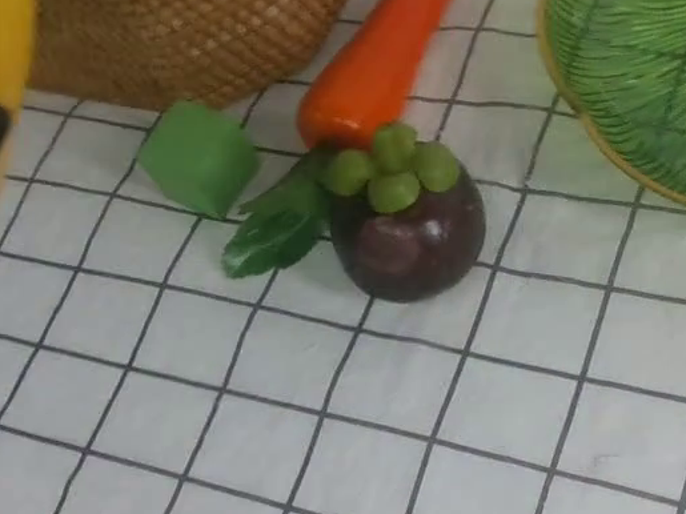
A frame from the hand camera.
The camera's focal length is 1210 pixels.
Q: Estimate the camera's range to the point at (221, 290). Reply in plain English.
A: 0.532 m, roughly.
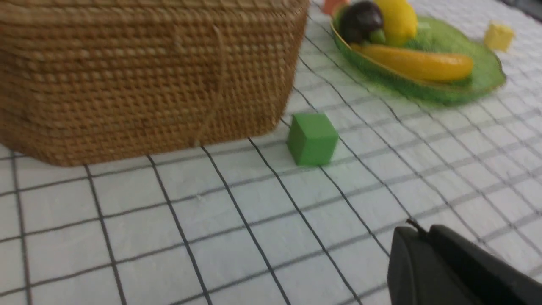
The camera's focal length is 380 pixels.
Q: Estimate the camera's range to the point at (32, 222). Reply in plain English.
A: 0.254 m, roughly.
